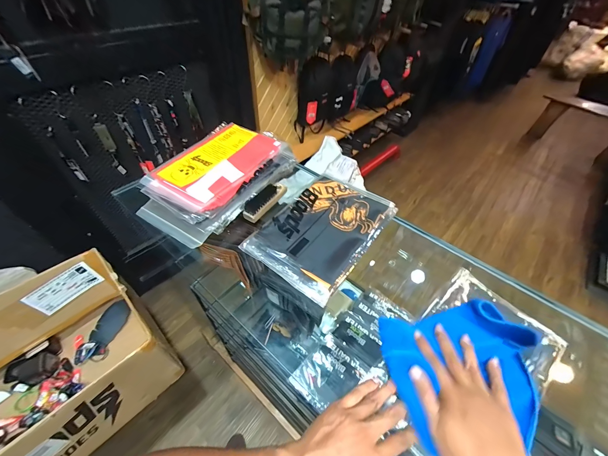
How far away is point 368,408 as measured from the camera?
0.327 m

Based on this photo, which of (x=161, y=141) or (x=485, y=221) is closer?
(x=161, y=141)

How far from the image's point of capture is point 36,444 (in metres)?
0.650

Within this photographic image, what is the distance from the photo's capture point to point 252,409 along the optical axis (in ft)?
4.239

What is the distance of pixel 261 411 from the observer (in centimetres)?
128.5

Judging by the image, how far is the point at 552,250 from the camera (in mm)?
2037

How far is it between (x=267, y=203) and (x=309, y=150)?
1563mm

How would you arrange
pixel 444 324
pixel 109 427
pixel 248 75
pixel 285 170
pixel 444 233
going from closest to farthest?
pixel 444 324, pixel 285 170, pixel 109 427, pixel 248 75, pixel 444 233

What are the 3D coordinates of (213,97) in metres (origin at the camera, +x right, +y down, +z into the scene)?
(-0.455, -0.656, 1.290)

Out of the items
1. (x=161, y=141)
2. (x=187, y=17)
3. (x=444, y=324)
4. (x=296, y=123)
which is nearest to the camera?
(x=444, y=324)

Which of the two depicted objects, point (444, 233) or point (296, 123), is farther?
point (444, 233)

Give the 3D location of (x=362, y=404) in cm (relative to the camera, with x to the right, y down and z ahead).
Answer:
(7.5, 22.7, 33.1)

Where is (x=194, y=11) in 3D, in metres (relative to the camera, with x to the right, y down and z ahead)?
(-0.416, -0.821, 0.974)

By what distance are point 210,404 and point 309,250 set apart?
1278mm

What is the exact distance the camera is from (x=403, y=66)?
80.17 inches

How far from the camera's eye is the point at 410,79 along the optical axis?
7.212 ft

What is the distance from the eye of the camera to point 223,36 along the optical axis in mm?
1123

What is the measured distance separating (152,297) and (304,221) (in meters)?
1.558

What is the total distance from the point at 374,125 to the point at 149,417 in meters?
2.520

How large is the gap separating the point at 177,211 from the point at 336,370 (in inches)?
20.47

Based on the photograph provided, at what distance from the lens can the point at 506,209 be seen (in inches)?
90.92

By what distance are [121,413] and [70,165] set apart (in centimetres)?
91.3

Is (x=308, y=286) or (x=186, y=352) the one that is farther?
(x=186, y=352)
